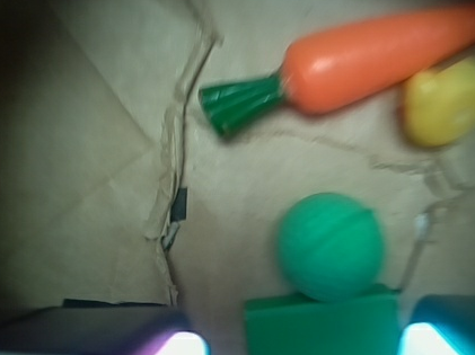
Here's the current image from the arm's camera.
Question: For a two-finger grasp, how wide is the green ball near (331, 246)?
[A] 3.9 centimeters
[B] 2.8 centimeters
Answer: A

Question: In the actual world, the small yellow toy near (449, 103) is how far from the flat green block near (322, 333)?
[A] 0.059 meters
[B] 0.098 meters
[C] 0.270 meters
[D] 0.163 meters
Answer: B

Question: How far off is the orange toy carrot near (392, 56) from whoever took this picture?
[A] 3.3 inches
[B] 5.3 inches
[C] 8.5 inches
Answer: B

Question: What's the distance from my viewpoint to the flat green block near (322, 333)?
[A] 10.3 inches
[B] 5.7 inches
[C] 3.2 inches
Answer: B

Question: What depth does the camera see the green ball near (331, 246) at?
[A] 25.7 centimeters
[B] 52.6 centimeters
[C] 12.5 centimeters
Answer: C

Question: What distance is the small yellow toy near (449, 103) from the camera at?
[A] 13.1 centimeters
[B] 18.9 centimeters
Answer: A

